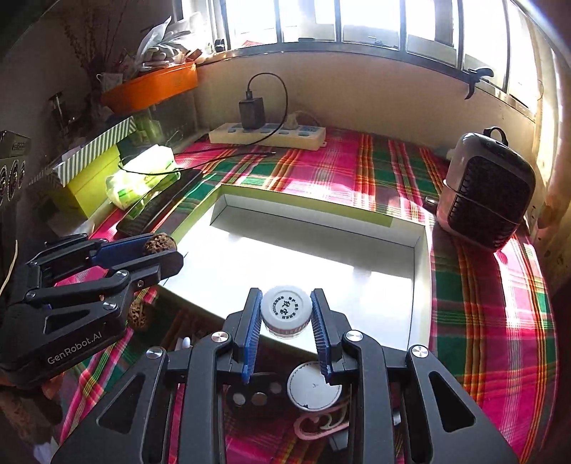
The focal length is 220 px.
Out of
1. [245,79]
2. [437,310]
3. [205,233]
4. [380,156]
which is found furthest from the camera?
[245,79]

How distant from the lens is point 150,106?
0.361 m

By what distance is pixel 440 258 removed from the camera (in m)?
0.203

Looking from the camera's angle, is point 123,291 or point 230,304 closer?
point 123,291

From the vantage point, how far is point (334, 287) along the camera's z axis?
0.191 m

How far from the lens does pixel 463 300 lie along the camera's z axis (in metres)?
0.163

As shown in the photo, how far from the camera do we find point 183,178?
0.328 metres

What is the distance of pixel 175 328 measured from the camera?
17.2cm

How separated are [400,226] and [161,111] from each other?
54.7 cm

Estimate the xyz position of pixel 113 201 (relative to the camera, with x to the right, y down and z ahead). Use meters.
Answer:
(-0.305, -0.068, 0.302)

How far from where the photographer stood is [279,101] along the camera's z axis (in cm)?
46.1

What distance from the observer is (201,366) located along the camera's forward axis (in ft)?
0.201

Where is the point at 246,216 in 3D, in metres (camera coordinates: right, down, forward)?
(-0.046, -0.028, 0.264)

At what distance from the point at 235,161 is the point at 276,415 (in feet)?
1.246

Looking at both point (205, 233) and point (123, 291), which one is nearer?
point (123, 291)

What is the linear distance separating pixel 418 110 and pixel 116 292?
562 mm

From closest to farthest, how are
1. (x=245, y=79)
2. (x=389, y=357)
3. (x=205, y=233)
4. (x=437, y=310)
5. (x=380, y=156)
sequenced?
(x=389, y=357) < (x=437, y=310) < (x=205, y=233) < (x=380, y=156) < (x=245, y=79)

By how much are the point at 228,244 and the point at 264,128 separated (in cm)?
30.6

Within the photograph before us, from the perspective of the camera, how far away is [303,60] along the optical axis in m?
0.371

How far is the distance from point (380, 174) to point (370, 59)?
0.901 feet

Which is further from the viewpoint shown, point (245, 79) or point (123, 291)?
point (245, 79)

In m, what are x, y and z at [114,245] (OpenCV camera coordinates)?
(-0.120, 0.005, 0.122)

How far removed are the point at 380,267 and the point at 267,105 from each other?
475 millimetres
